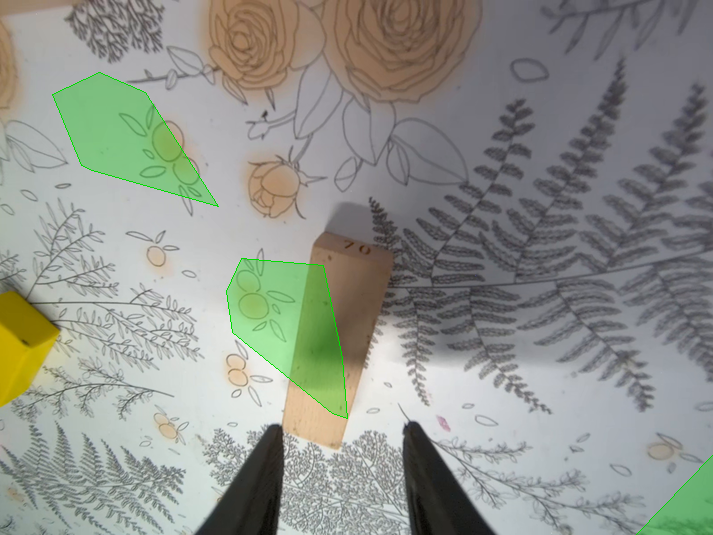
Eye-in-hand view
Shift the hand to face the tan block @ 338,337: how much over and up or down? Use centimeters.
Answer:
I'd say 0.1 centimetres to the left and 2.3 centimetres up.
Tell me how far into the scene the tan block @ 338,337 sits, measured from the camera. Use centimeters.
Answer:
I'd estimate 10.2 centimetres.
